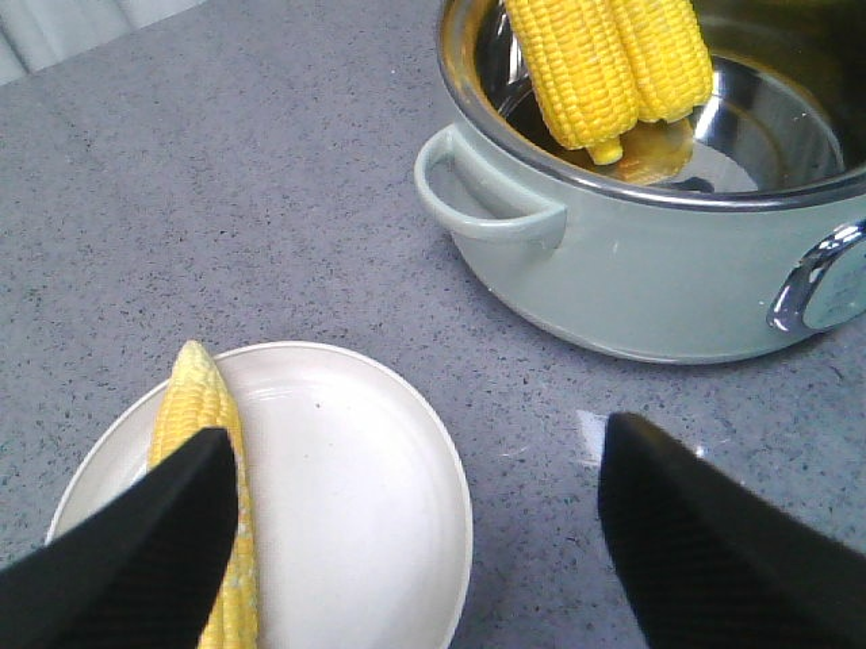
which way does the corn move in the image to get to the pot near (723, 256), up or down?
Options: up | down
down
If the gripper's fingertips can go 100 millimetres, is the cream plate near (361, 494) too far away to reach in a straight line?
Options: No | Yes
Yes
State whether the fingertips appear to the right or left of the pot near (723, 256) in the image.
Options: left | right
left
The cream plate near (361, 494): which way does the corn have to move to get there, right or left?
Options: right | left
left
